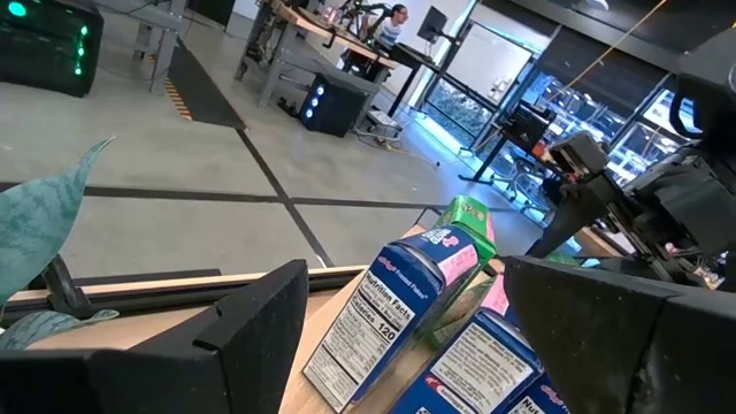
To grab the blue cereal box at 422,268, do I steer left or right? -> right
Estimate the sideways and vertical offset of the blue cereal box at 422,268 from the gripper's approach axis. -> right by 1.7 centimeters, down by 4.3 centimeters
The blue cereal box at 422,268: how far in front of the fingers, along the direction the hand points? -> 8.2 centimeters
